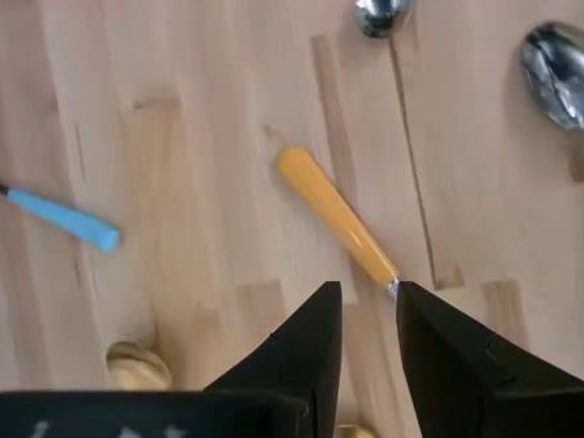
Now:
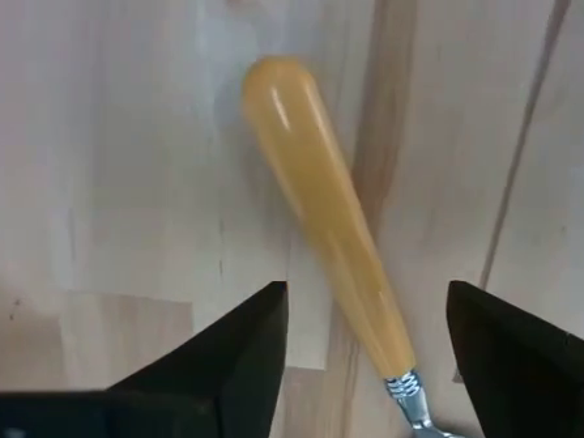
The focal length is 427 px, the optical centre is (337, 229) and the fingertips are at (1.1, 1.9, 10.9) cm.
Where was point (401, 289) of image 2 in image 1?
[380, 236]
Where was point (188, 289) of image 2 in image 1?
[275, 272]
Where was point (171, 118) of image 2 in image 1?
[255, 188]
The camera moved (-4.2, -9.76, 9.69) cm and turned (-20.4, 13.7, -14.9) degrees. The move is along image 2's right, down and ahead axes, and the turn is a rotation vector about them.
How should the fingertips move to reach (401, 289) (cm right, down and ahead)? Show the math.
Same point in image 1: (380, 236)
Lens distortion: small
With the camera's turn undone = (380, 236) rotated by (20.4, -13.7, 14.9) degrees = (294, 77)
Parallax in y = 77 - 289 = -212 px
Pixels from centre = 77 - 229 = -152 px
Depth = (focal length × move down - pixels from centre × move ahead) / parallax = (427 × (-9.76) - (-152) × 9.69) / (-212) = (-4167.52 - (-1472.88)) / (-212) = -2694.64 / (-212) = 12.7 cm
Right of the camera = (x - centre x) × depth / focal length = (401 - 337) × 12.7 / 427 = 1.9 cm
Down from the camera = (y - centre y) × depth / focal length = (289 - 229) × 12.7 / 427 = 1.8 cm
Offset = (right, down, depth) - fingertips = (1.9, 1.8, 12.7) - (1.1, 1.9, 10.9) = (0.8, -0.1, 1.8) cm
Would closing now pinch that exact spot? no
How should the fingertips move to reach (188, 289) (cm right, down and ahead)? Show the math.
Same point in image 1: (275, 272)
Lens distortion: small
With the camera's turn undone = (275, 272) rotated by (20.4, -13.7, 14.9) degrees = (171, 82)
Parallax in y = 82 - 289 = -207 px
Pixels from centre = 82 - 229 = -147 px
Depth = (focal length × move down - pixels from centre × move ahead) / parallax = (427 × (-9.76) - (-147) × 9.69) / (-207) = (-4167.52 - (-1424.43)) / (-207) = -2743.09 / (-207) = 13.3 cm
Right of the camera = (x - centre x) × depth / focal length = (188 - 337) × 13.3 / 427 = -4.6 cm
Down from the camera = (y - centre y) × depth / focal length = (289 - 229) × 13.3 / 427 = 1.9 cm
Offset = (right, down, depth) - fingertips = (-4.6, 1.9, 13.3) - (1.1, 1.9, 10.9) = (-5.7, 0.0, 2.4) cm
Would closing now pinch that exact spot? no
